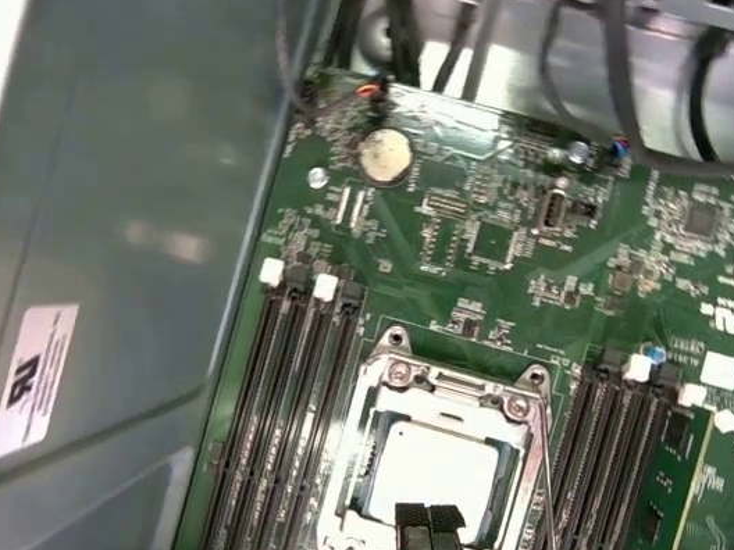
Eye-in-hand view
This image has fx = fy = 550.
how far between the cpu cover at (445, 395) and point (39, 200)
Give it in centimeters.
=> Straight line: 14.8 cm.
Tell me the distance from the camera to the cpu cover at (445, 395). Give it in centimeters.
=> That's 20.4 cm.
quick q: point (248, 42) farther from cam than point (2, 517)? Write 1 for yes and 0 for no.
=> 1
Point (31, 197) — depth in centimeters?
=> It's 9.7 cm away.
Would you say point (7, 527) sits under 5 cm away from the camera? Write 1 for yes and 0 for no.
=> 0
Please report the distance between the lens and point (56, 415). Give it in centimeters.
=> Approximately 12.1 cm.
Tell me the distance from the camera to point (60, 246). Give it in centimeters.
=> That's 10.8 cm.
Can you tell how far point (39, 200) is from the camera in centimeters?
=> 9.9 cm, roughly.
